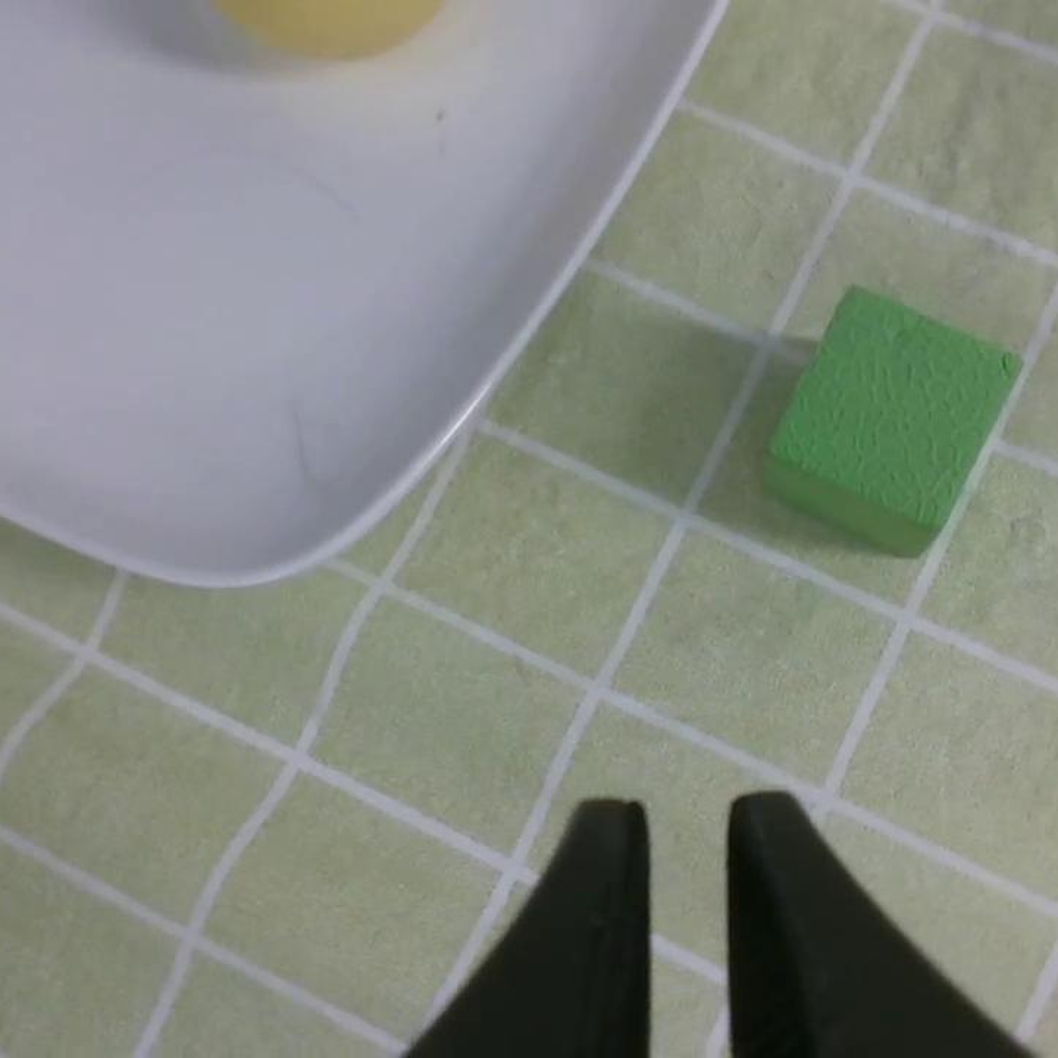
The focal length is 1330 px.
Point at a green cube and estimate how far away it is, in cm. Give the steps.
Position in the image: (882, 435)
Opposite edges: (837, 525), (937, 322)
Span in the image = sqrt((937 - 837)^2 + (525 - 322)^2) = 226 px
Real span: about 4.2 cm
Depth = focal length * real span / span in the image = 1330 * 4.2 / 226 = 24.7 cm
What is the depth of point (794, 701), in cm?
26.3
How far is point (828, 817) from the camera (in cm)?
25.8
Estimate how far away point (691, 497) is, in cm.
27.3
